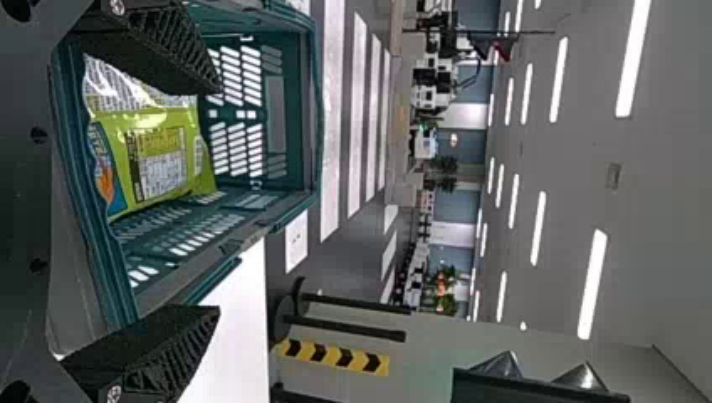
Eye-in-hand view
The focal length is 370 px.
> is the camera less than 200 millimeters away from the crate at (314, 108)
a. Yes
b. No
b
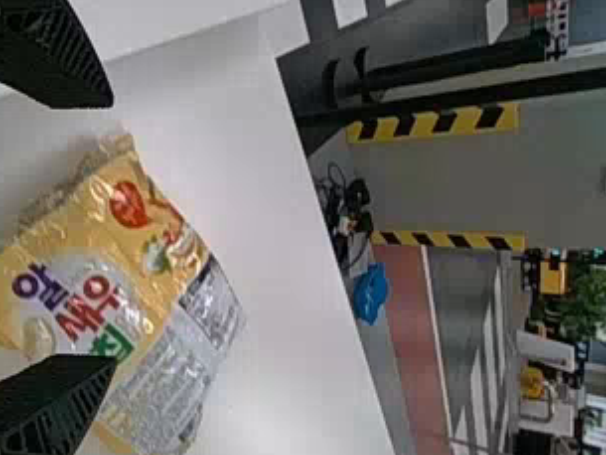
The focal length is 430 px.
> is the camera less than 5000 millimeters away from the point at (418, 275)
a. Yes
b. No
a
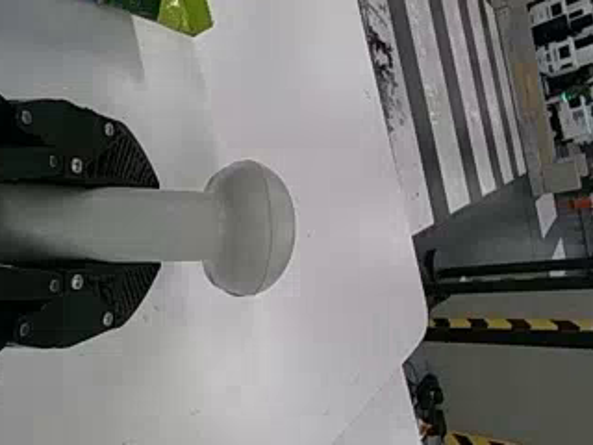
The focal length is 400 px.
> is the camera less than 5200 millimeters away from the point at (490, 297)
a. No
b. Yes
b
